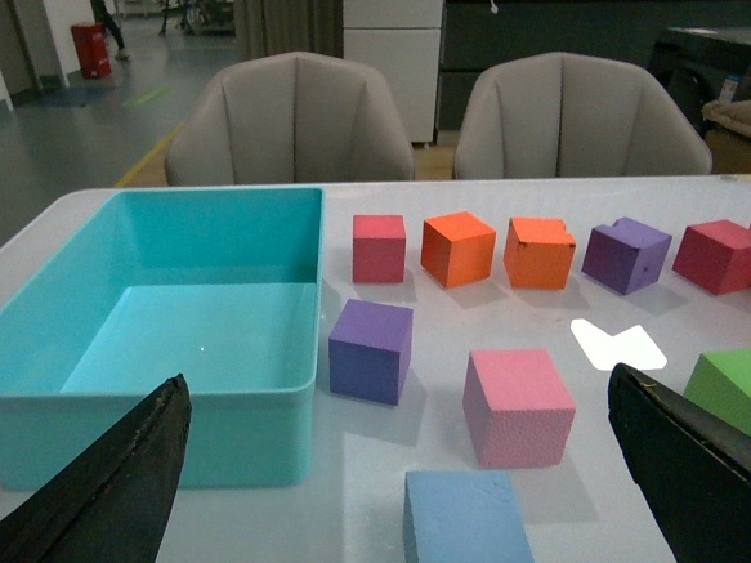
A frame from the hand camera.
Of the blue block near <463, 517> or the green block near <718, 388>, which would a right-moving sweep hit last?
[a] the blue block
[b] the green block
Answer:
b
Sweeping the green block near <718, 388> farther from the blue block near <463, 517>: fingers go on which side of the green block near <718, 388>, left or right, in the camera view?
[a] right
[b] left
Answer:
b
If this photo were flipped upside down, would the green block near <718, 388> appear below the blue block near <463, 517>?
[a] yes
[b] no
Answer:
a
